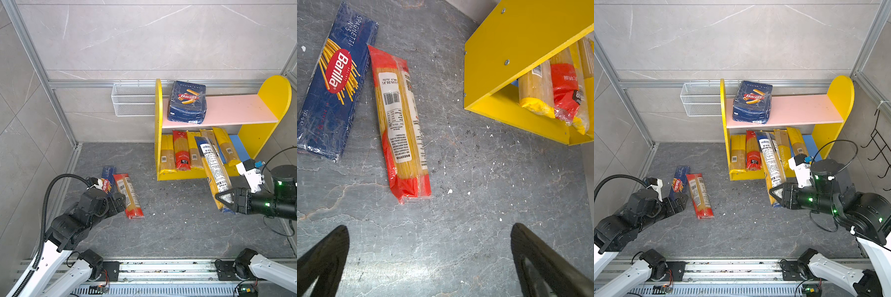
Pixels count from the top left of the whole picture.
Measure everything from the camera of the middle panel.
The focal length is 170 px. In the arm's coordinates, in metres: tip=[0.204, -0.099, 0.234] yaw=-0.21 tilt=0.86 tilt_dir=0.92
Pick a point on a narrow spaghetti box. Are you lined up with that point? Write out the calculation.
Narrow spaghetti box: pixel (336, 82)
Going straight down, the gripper lands at: (371, 208)
Error right in the picture: about -0.077 m
Error up in the picture: about 0.187 m
Picture right, in the arm's axes = (cos(yaw), sin(yaw)) = (cos(-0.21), sin(-0.21)) = (0.978, -0.208)
Picture up, in the arm's axes = (-sin(yaw), cos(yaw)) = (0.208, 0.978)
Move = error right * picture right + error up * picture up = -0.077 * (0.978, -0.208) + 0.187 * (0.208, 0.978) = (-0.036, 0.199) m
Target = tip + move = (0.204, -0.099) + (-0.036, 0.199) = (0.168, 0.100) m
Distance to move = sqrt((-0.036)^2 + 0.199^2) = 0.202 m
Lined up (within 0.02 m)? 0.202 >= 0.02, so no
